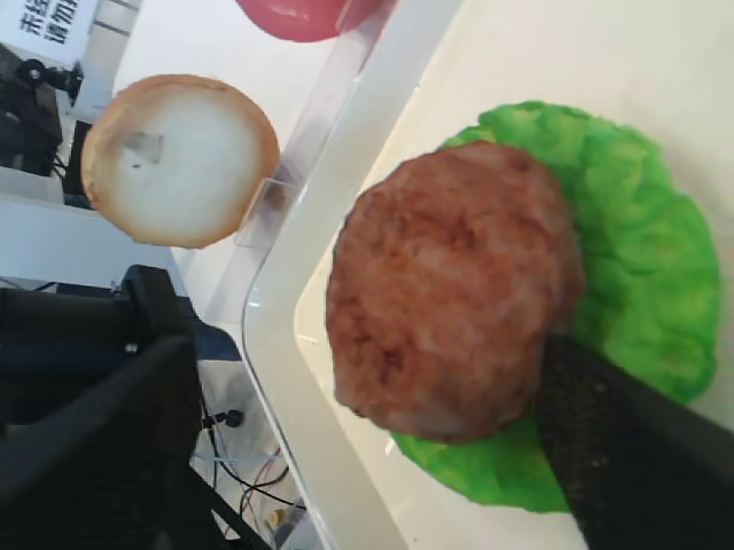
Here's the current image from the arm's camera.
<question>Find the patty. Give the pixel, then the depth in mm.</question>
<answer>(453, 288), 136 millimeters</answer>
<question>What's the distance from my viewpoint to the spot at pixel (586, 295)?</question>
<answer>150 millimeters.</answer>
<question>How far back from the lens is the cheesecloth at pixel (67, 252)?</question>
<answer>Cheesecloth not visible.</answer>
<question>Is the lettuce at pixel (637, 288) nearer than 80 millimeters to the camera or not?</question>
<answer>No.</answer>
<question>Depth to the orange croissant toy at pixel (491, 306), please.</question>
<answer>Orange croissant toy not visible.</answer>
